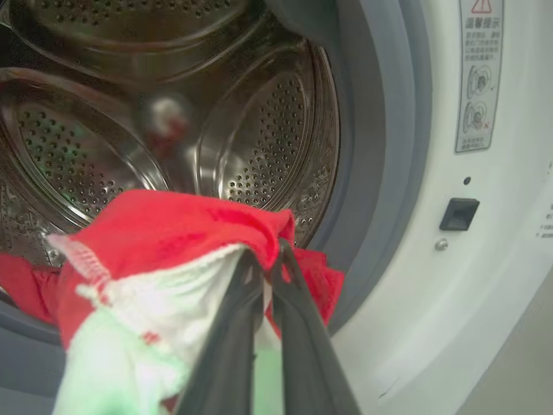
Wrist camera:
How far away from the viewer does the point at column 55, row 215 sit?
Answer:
The z-distance from the camera to the point at column 55, row 215 is 44.5 centimeters.
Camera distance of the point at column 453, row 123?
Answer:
The point at column 453, row 123 lies at roughly 15.7 centimeters from the camera.
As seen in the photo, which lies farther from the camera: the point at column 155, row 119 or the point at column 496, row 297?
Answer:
Of the two, the point at column 155, row 119 and the point at column 496, row 297, the farther is the point at column 155, row 119.
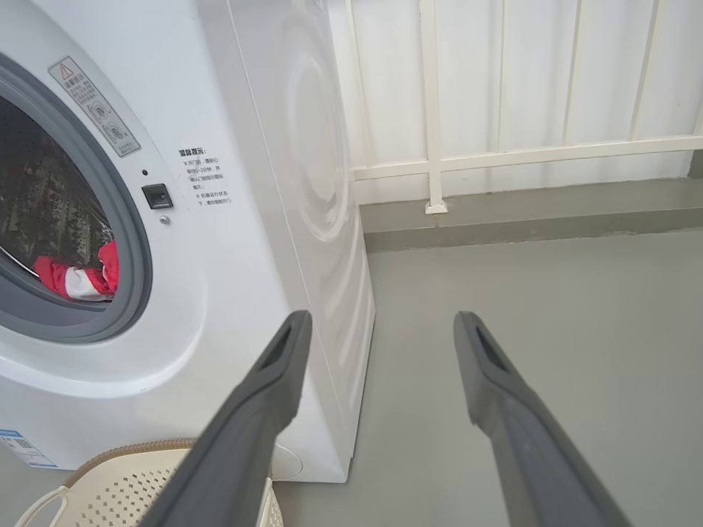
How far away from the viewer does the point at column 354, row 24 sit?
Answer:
The z-distance from the camera to the point at column 354, row 24 is 115.5 centimeters.
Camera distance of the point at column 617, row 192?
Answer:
The point at column 617, row 192 lies at roughly 118.6 centimeters from the camera.
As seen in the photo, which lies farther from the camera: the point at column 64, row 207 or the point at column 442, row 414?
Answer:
Of the two, the point at column 64, row 207 and the point at column 442, row 414, the farther is the point at column 64, row 207.
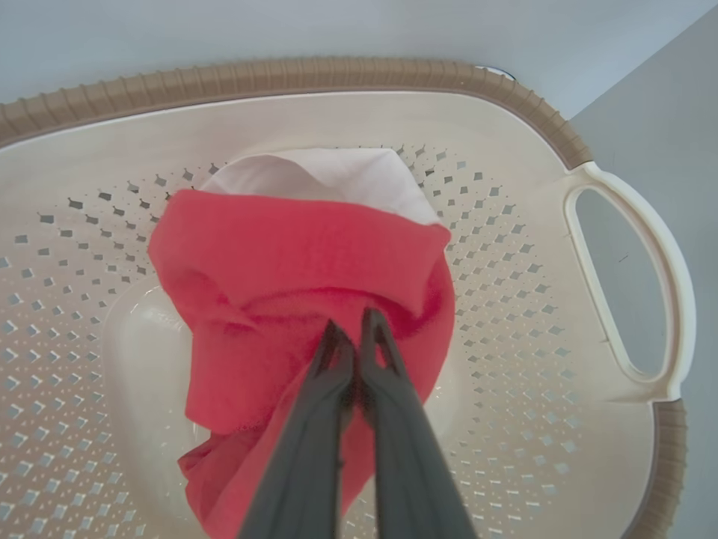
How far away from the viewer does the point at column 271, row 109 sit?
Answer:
The z-distance from the camera to the point at column 271, row 109 is 17.6 centimeters.
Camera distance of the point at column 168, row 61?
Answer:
The point at column 168, row 61 lies at roughly 15.1 centimeters from the camera.
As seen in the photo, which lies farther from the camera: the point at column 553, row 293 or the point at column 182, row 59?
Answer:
Of the two, the point at column 553, row 293 and the point at column 182, row 59, the farther is the point at column 553, row 293.
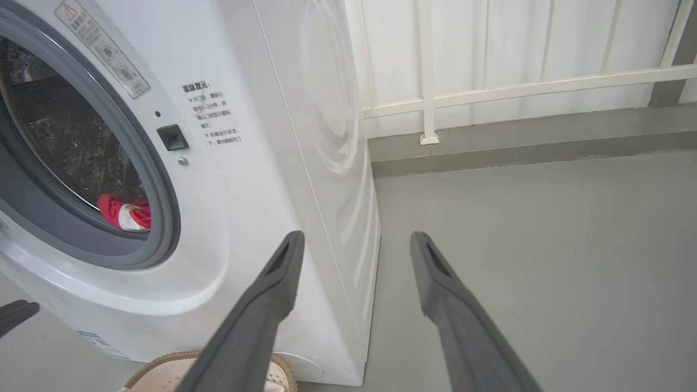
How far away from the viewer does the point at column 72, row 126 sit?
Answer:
The z-distance from the camera to the point at column 72, row 126 is 52.4 centimeters.
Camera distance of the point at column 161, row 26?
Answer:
The point at column 161, row 26 lies at roughly 17.0 centimeters from the camera.
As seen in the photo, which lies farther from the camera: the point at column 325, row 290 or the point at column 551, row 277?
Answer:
Of the two, the point at column 325, row 290 and the point at column 551, row 277, the farther is the point at column 551, row 277.
